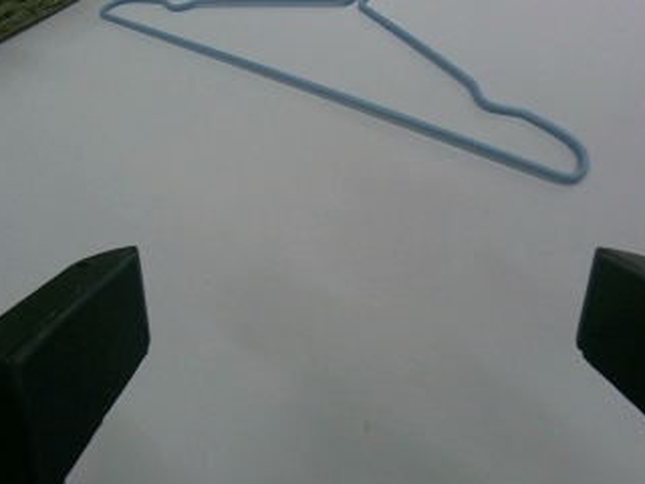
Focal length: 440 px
pixel (71, 450) depth value (mm):
65
distant one of pixel (381, 198), pixel (192, 434):
pixel (381, 198)
which farther pixel (31, 122) or pixel (301, 232):
pixel (31, 122)
range to pixel (474, 97) (mm):
269
pixel (242, 202) range from camera (mm):
242
